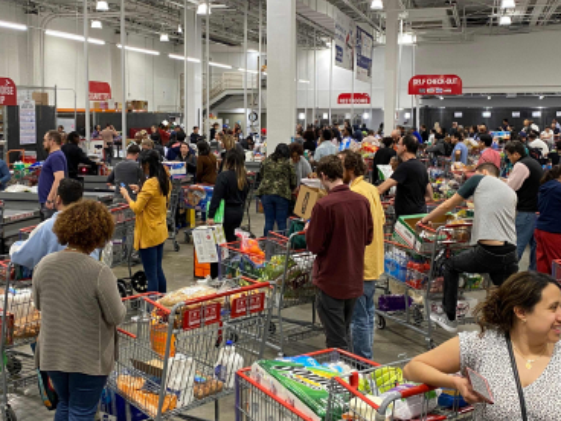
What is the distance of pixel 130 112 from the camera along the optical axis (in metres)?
26.4

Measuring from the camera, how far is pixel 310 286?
19.4ft

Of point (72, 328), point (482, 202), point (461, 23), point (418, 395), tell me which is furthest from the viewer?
point (461, 23)

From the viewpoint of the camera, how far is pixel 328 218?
468cm

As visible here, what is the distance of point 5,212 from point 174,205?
2.91 metres

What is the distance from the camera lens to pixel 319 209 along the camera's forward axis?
15.4 ft

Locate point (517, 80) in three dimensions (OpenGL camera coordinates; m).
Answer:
(10.46, 5.75, -31.71)

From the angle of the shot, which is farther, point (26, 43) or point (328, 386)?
point (26, 43)

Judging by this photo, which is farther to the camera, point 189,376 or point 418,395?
point 189,376

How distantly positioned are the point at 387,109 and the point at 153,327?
2051 cm

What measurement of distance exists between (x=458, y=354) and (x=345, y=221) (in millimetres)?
2354

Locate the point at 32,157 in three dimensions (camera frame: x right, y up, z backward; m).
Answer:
(-5.23, 1.11, -14.62)

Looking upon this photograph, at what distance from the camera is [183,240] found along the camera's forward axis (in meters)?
11.6

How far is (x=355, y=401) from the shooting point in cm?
264

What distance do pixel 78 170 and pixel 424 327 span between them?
254 inches

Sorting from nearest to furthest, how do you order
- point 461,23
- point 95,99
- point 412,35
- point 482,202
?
point 482,202
point 95,99
point 412,35
point 461,23

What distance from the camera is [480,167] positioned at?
610 centimetres

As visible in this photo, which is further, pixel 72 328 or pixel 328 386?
pixel 72 328

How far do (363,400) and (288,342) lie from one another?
385 centimetres

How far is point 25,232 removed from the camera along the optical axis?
638 centimetres

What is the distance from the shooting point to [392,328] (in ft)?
23.6

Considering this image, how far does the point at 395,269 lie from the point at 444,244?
56cm

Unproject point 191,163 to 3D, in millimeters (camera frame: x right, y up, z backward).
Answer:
(-1731, 896, -13541)
